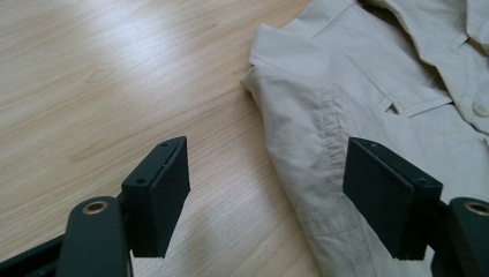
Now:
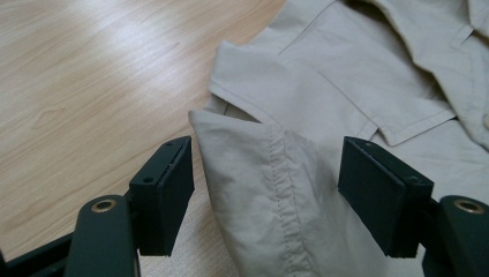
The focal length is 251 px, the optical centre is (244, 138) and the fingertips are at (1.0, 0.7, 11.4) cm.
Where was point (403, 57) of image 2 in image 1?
[410, 54]
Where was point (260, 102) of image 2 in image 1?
[299, 72]
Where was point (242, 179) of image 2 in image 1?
[297, 120]
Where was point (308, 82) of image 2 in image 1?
[337, 62]
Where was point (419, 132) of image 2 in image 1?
[424, 109]
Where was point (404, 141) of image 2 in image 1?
[412, 115]
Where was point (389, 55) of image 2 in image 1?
[399, 51]
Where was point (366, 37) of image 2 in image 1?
[380, 35]
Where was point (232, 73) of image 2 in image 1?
[272, 50]
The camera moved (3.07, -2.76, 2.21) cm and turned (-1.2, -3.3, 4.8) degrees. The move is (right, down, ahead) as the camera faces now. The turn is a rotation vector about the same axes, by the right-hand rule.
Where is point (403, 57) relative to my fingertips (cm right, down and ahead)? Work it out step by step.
Match in image 1: (410, 54)
Lens distortion: small
Corrected for the turn = (410, 54) rotated by (1.2, 3.3, -4.8) degrees = (425, 30)
Parallax in y = 30 - 57 = -27 px
Pixels from centre = 30 - 138 = -108 px
Depth = (focal length * move down - pixels from centre * move ahead) / parallax = (251 * (-2.76) - (-108) * 2.21) / (-27) = (-692.76 - (-238.68)) / (-27) = -454.08 / (-27) = 16.8 cm
Right of the camera = (x - centre x) * depth / focal length = (403 - 244) * 16.8 / 251 = 10.6 cm
Down from the camera = (y - centre y) * depth / focal length = (57 - 138) * 16.8 / 251 = -5.4 cm
From the fingertips = (right, down, depth) - fingertips = (10.6, -5.4, 16.8) - (1.0, 0.7, 11.4) = (9.6, -6.1, 5.4) cm
Would closing now pinch that exact spot? no
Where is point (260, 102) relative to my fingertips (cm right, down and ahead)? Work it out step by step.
Match in image 1: (299, 72)
Lens distortion: small
Corrected for the turn = (299, 72) rotated by (1.2, 3.3, -4.8) degrees = (309, 60)
Parallax in x = 309 - 260 = 49 px
Pixels from centre = 309 - 244 = 65 px
Depth = (focal length * move right - pixels from centre * move ahead) / parallax = (251 * 3.07 - 65 * 2.21) / 49 = (770.57 - 143.65) / 49 = 626.92 / 49 = 12.8 cm
Right of the camera = (x - centre x) * depth / focal length = (260 - 244) * 12.8 / 251 = 0.8 cm
Down from the camera = (y - centre y) * depth / focal length = (102 - 138) * 12.8 / 251 = -1.8 cm
From the fingertips = (right, down, depth) - fingertips = (0.8, -1.8, 12.8) - (1.0, 0.7, 11.4) = (-0.2, -2.5, 1.4) cm
Would closing now pinch that exact spot? no
